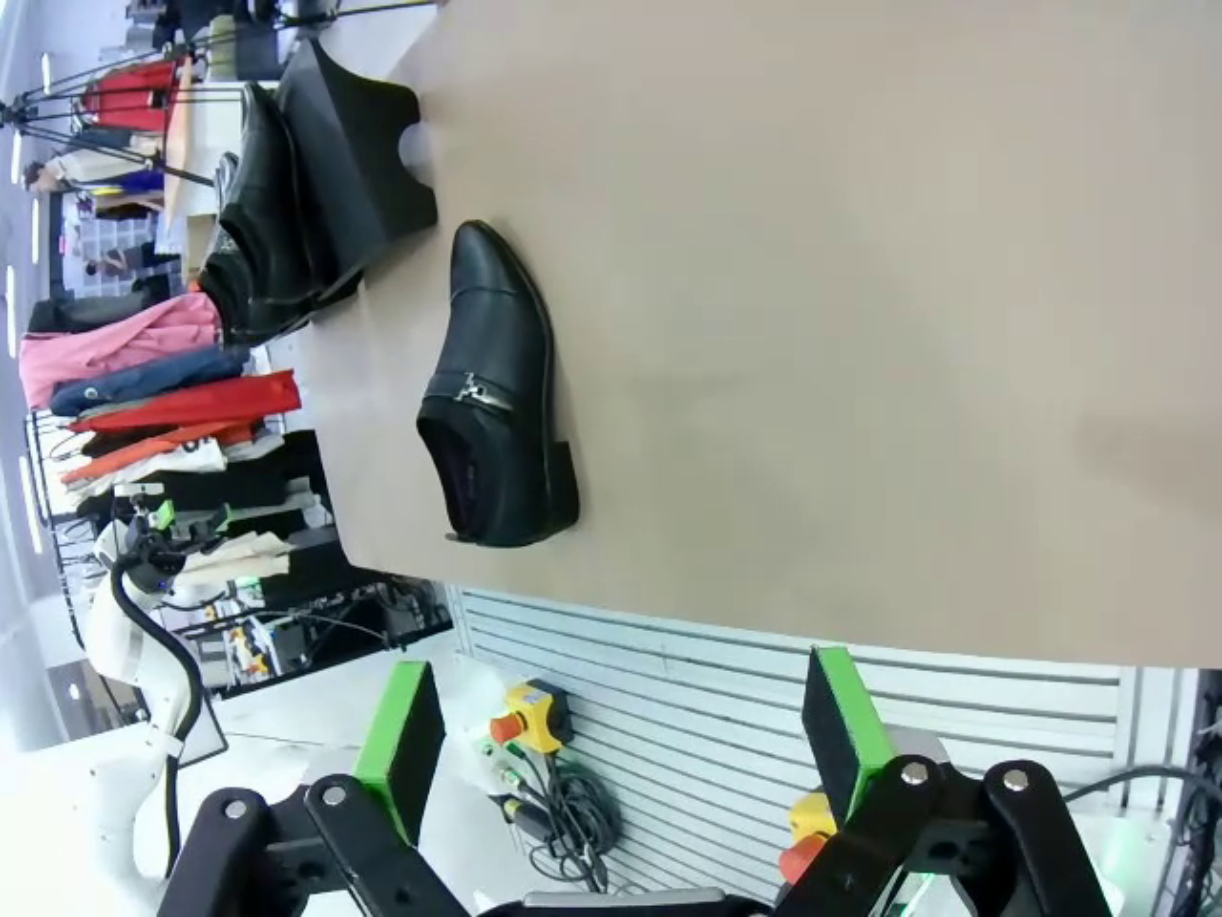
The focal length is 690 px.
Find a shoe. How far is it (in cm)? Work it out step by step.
Position in the image: (485, 421)
Edge pixels: (425, 395), (551, 374)
Size in the image = sqrt((551 - 425)^2 + (395 - 374)^2) = 128 px
True size ≈ 10.1 cm
Depth = focal length * true size / size in the image = 690 * 10.1 / 128 = 54.4 cm
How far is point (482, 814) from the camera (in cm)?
117.6
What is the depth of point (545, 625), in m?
0.92
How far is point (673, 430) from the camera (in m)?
0.47
